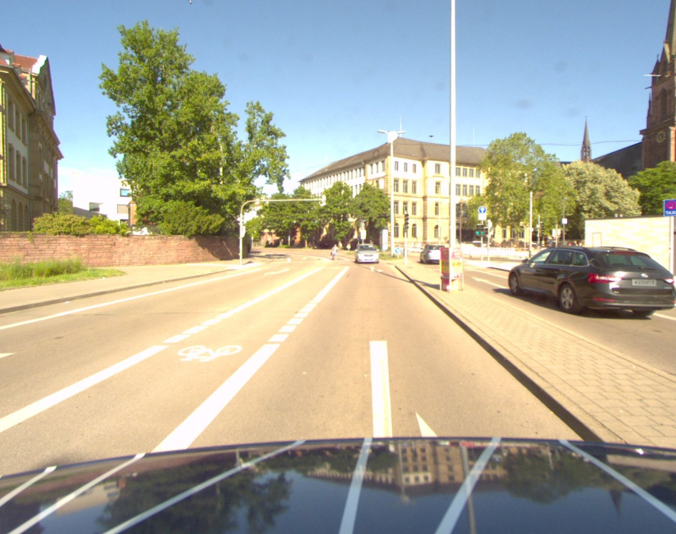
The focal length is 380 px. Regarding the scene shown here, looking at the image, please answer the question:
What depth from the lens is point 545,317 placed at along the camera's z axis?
8.08 m

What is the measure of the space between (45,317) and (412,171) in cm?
7404

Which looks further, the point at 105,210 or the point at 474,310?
the point at 105,210

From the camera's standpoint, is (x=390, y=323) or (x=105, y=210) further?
(x=105, y=210)

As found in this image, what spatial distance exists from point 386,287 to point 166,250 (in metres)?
21.9

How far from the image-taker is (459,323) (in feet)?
23.5

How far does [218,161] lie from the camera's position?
107 ft

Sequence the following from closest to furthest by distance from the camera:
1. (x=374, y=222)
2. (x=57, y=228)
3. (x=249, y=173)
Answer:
(x=57, y=228) → (x=249, y=173) → (x=374, y=222)

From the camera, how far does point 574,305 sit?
765 centimetres

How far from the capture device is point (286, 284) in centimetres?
1653

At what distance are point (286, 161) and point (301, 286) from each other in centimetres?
2607

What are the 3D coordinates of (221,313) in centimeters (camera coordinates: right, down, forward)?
(-290, 117, 1007)

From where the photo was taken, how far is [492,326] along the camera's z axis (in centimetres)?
676

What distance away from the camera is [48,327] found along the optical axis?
9.18 m

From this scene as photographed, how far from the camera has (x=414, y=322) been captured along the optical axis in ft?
26.3

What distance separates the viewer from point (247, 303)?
11.7 m

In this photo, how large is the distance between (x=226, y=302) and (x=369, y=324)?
5806 millimetres

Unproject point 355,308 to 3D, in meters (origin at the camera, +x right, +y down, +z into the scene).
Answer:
(0.53, 1.08, 10.03)

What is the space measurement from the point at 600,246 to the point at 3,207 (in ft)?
139

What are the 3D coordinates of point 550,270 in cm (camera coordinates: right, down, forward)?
(508, 8, 861)

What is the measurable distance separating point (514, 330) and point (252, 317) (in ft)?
19.3

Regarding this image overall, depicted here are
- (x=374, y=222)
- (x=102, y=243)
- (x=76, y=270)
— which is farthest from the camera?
(x=374, y=222)

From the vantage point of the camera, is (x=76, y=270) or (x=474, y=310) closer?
(x=474, y=310)
